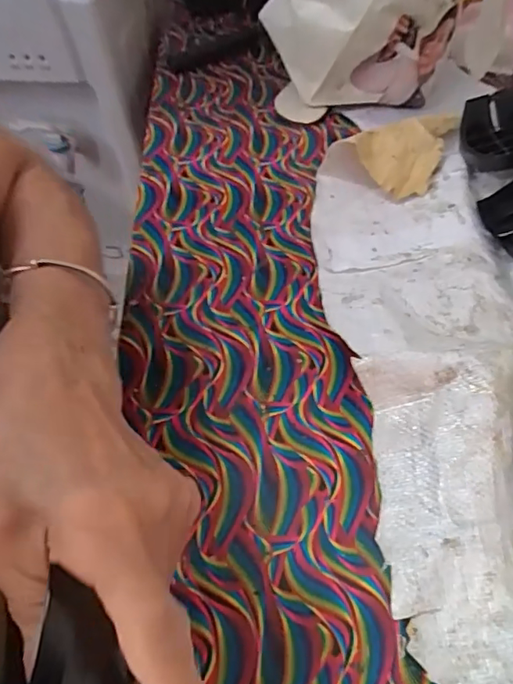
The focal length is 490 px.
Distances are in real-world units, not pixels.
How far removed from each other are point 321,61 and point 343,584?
53.4cm

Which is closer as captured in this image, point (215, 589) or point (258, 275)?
point (215, 589)

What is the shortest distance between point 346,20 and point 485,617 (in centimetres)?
56.9

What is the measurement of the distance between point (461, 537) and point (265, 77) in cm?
61.1

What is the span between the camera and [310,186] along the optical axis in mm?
523

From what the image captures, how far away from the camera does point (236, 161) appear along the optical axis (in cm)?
55.9

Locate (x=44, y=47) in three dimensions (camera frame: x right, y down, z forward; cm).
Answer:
(-20.7, -30.2, 62.1)

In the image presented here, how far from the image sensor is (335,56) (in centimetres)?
56.3

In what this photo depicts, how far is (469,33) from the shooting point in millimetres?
650

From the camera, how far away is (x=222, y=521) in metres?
0.320

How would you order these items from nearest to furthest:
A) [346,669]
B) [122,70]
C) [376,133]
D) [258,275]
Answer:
[346,669] < [258,275] < [376,133] < [122,70]

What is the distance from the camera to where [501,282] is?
40.4 centimetres

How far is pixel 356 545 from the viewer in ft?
0.976

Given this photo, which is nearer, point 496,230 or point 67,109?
point 496,230

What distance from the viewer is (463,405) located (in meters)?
0.321

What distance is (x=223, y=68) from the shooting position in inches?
27.12

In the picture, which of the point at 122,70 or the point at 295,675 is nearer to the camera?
the point at 295,675

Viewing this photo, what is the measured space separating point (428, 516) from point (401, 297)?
0.189 m

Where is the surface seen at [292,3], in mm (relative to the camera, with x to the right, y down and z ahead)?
(49, -351, 568)

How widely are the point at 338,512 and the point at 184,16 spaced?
740mm

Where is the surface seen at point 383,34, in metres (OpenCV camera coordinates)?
(0.142, -0.316, 0.539)

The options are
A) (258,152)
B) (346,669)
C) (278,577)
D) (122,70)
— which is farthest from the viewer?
(122,70)

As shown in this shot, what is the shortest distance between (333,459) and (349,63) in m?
0.450
